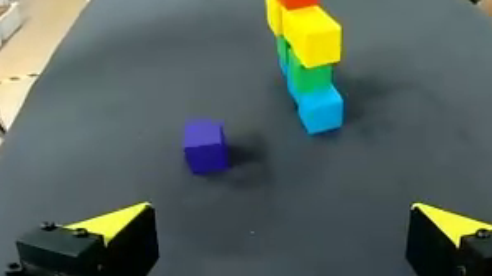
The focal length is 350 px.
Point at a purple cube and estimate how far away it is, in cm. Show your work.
Pixel: (205, 147)
Edges: (201, 119), (208, 172)
Size in the image = √((208 - 201)² + (172 - 119)²) = 53 px
True size ≈ 4.1 cm
Depth = focal length · true size / size in the image = 350 · 4.1 / 53 = 27.1 cm
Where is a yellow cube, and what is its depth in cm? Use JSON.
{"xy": [311, 32], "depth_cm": 25.7}
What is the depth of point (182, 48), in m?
0.424
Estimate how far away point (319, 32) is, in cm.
25.7
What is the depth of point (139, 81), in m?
0.369
